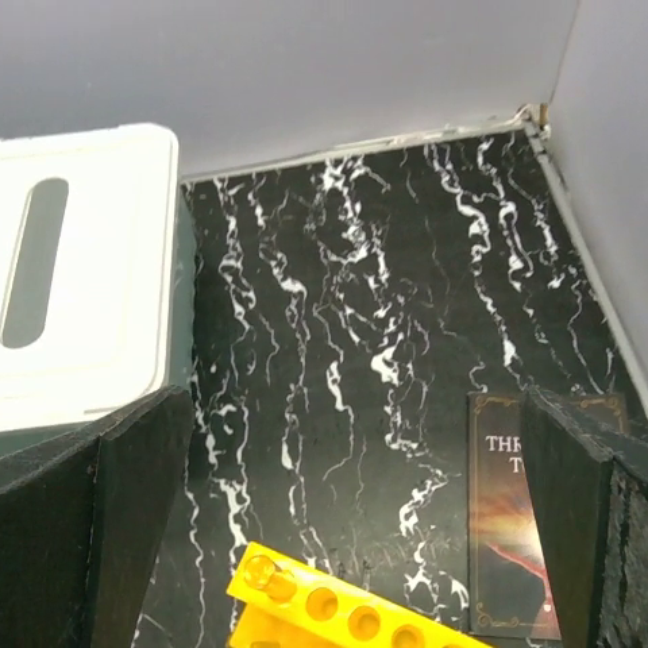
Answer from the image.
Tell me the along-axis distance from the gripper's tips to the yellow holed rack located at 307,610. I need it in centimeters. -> around 2.8 centimeters
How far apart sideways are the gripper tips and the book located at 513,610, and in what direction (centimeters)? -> 11.6 centimeters right
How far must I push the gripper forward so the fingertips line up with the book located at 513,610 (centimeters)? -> around 4.5 centimeters
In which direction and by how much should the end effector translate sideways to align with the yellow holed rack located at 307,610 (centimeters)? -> 4.3 centimeters left
